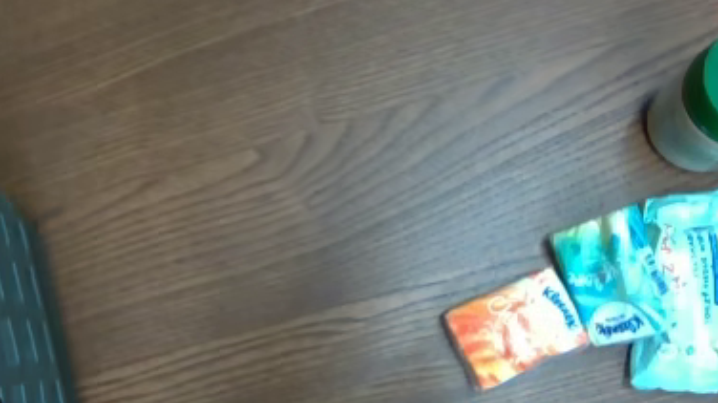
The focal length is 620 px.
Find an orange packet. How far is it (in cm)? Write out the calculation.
Location: (518, 325)
Edge pixels: (460, 353), (572, 304)
Size in pixels = sqrt((572 - 460)**2 + (353 - 304)**2) = 122 px
Actual size ~ 7.3 cm
Distance from the camera = focal length * actual size / size in pixels = 620 * 7.3 / 122 = 37.1 cm
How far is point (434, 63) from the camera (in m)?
0.439
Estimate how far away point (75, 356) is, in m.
0.428
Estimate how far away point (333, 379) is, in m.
0.408
